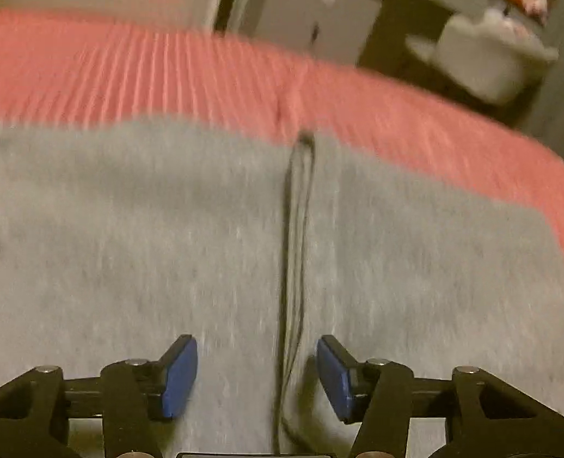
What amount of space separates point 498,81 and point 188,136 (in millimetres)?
1490

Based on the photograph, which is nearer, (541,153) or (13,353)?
(13,353)

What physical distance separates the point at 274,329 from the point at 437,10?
165.9 centimetres

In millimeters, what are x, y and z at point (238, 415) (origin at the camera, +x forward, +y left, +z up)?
(173, 19, -85)

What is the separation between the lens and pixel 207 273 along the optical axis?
21.7 cm

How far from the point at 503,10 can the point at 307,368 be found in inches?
70.94

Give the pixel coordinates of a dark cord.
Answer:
(294, 240)

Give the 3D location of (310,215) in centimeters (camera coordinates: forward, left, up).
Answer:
(24.8, -1.7, 0.8)

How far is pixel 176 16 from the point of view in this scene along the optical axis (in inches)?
66.15

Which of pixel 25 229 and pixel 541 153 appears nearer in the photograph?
pixel 25 229

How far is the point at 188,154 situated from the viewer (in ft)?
0.897

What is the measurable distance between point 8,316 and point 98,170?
0.376 ft

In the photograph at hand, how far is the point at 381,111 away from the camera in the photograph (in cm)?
52.5

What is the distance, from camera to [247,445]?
6.53 inches

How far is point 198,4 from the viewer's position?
1653 mm

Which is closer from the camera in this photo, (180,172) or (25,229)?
(25,229)

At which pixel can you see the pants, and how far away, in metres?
[90, 234], 0.215 metres

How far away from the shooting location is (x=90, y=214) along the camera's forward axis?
0.224 meters

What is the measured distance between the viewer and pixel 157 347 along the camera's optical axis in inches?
7.32

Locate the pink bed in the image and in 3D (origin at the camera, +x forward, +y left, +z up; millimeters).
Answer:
(145, 60), at (420, 151, 192)
